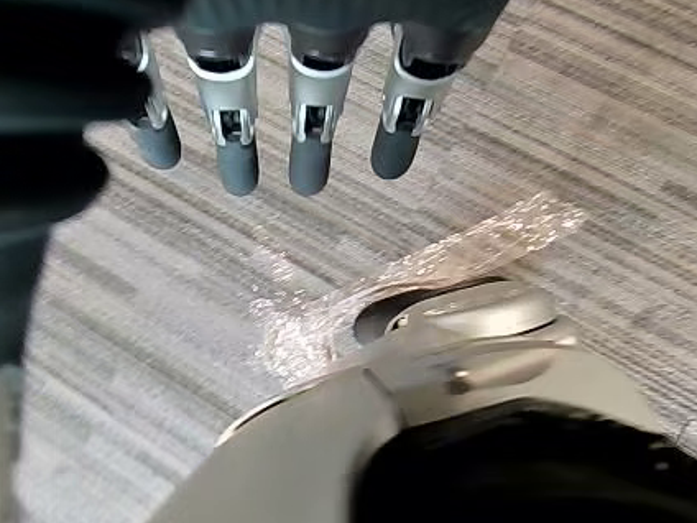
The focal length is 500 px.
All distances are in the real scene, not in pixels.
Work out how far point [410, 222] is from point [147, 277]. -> 13 in
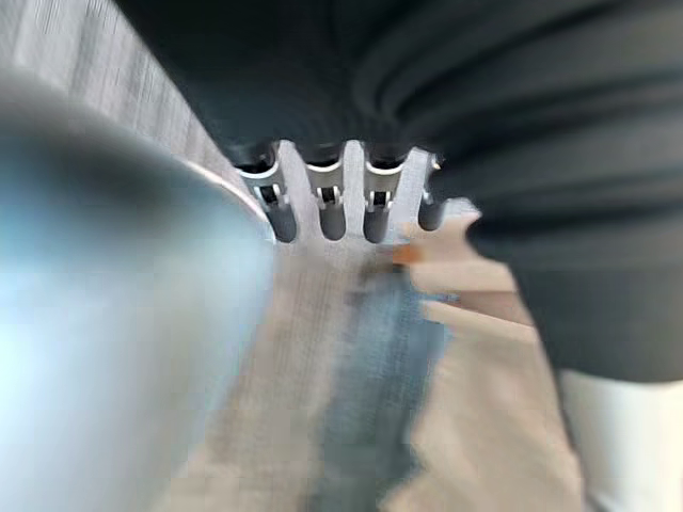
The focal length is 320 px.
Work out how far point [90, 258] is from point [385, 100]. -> 5 in
